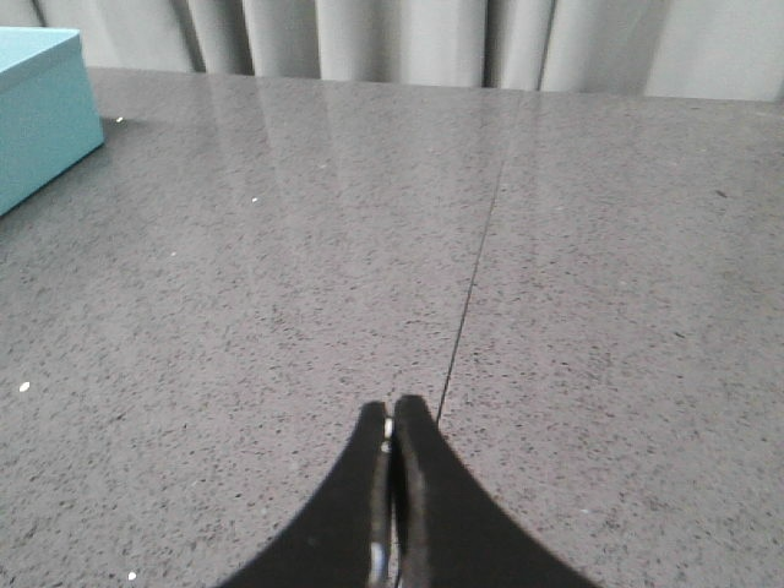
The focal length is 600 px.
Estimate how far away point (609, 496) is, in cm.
27.4
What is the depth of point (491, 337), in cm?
35.6
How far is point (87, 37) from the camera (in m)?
0.76
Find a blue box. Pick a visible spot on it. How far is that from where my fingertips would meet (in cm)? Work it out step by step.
Where the fingertips would meet: pixel (403, 445), depth ≈ 11.7 cm
Blue box: pixel (50, 123), depth ≈ 51.6 cm
Ahead = object depth - fingertip depth = 51.6 - 11.7 = 39.9 cm
Right of the fingertips ≈ -28.9 cm
Down from the fingertips ≈ -16.5 cm
Total distance = sqrt(ahead^2 + right^2 + down^2) = sqrt(39.9^2 + (-28.9)^2 + (-16.5)^2) = 52.0 cm
